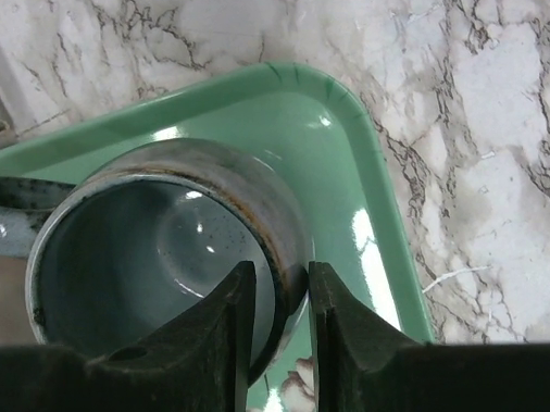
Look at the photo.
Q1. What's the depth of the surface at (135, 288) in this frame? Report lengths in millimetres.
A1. approximately 182 mm

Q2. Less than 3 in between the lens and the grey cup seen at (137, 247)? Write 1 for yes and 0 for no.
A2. 0

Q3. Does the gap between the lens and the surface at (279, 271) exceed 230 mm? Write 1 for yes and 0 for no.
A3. 0

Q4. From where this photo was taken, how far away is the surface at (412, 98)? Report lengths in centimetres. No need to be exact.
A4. approximately 20 cm

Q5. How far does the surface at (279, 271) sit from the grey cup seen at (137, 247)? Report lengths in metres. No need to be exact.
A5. approximately 0.09 m

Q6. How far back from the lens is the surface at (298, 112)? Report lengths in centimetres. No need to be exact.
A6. approximately 20 cm

